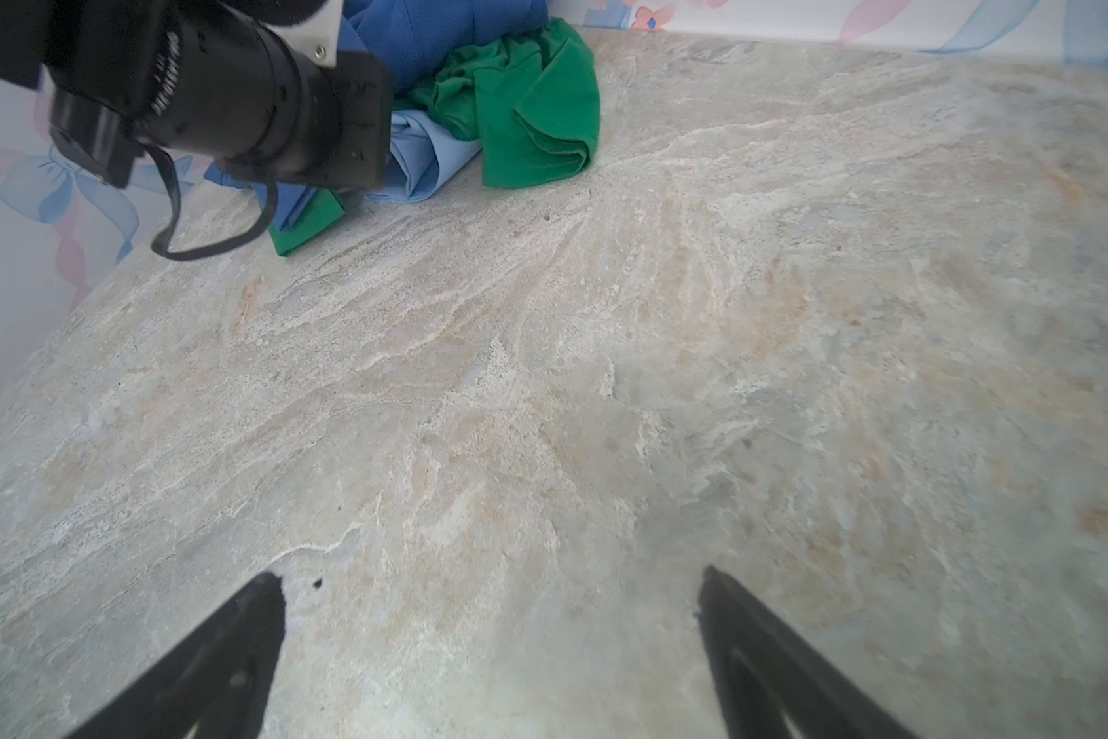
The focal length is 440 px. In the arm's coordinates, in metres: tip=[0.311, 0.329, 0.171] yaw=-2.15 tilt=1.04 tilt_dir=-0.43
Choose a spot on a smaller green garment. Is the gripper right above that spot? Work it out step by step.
Smaller green garment: at (514, 90)
Going straight down, the gripper lands at: (566, 615)
Error right in the picture: about 0.000 m
Error up in the picture: about 0.323 m
Picture right, in the arm's axes = (cos(yaw), sin(yaw)) = (cos(-2.15), sin(-2.15)) = (-0.547, -0.837)
Picture up, in the arm's axes = (-sin(yaw), cos(yaw)) = (0.837, -0.547)
Move = error right * picture right + error up * picture up = 0.000 * (-0.547, -0.837) + 0.323 * (0.837, -0.547) = (0.270, -0.177) m
Target = tip + move = (0.311, 0.329) + (0.270, -0.177) = (0.581, 0.152) m
Distance to move = sqrt(0.270^2 + (-0.177)^2) = 0.323 m
Lined up (within 0.02 m)? 0.323 >= 0.02, so no
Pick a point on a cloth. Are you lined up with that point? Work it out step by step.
Cloth: at (427, 153)
Going straight down, the gripper lands at: (566, 615)
Error right in the picture: about -0.076 m
Error up in the picture: about 0.303 m
Picture right, in the arm's axes = (cos(yaw), sin(yaw)) = (cos(-2.15), sin(-2.15)) = (-0.547, -0.837)
Picture up, in the arm's axes = (-sin(yaw), cos(yaw)) = (0.837, -0.547)
Move = error right * picture right + error up * picture up = -0.076 * (-0.547, -0.837) + 0.303 * (0.837, -0.547) = (0.295, -0.102) m
Target = tip + move = (0.311, 0.329) + (0.295, -0.102) = (0.606, 0.227) m
Distance to move = sqrt(0.295^2 + (-0.102)^2) = 0.312 m
Lined up (within 0.02 m)? 0.312 >= 0.02, so no
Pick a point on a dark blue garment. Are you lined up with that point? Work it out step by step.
Dark blue garment: at (431, 3)
Going straight down, the gripper lands at: (566, 615)
Error right in the picture: about -0.056 m
Error up in the picture: about 0.397 m
Picture right, in the arm's axes = (cos(yaw), sin(yaw)) = (cos(-2.15), sin(-2.15)) = (-0.547, -0.837)
Picture up, in the arm's axes = (-sin(yaw), cos(yaw)) = (0.837, -0.547)
Move = error right * picture right + error up * picture up = -0.056 * (-0.547, -0.837) + 0.397 * (0.837, -0.547) = (0.363, -0.170) m
Target = tip + move = (0.311, 0.329) + (0.363, -0.170) = (0.674, 0.159) m
Distance to move = sqrt(0.363^2 + (-0.170)^2) = 0.401 m
Lined up (within 0.02 m)? 0.401 >= 0.02, so no
